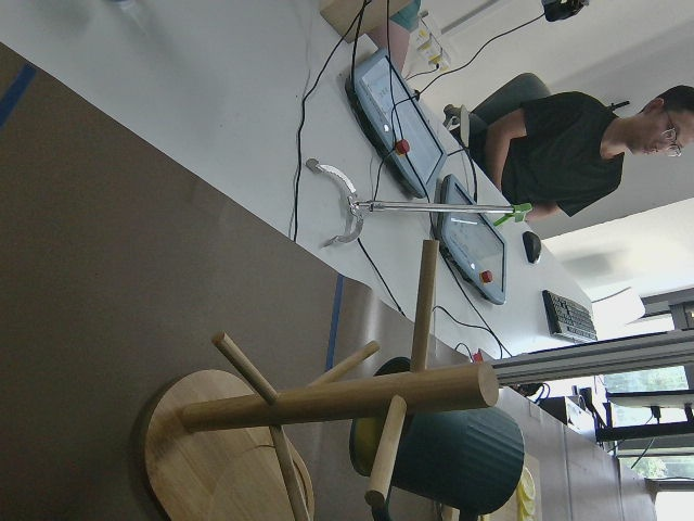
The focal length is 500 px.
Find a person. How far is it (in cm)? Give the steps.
Pixel: (575, 141)
Edges: (566, 92), (618, 184)
Apparent span = √((618 - 566)² + (184 - 92)²) = 106 px
Physical span ≈ 39.9 cm
Distance = focal length × physical span / apparent span = 500 × 39.9 / 106 = 188.2 cm
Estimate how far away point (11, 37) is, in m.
0.529
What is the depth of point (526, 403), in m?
1.024
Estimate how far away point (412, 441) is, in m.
0.320
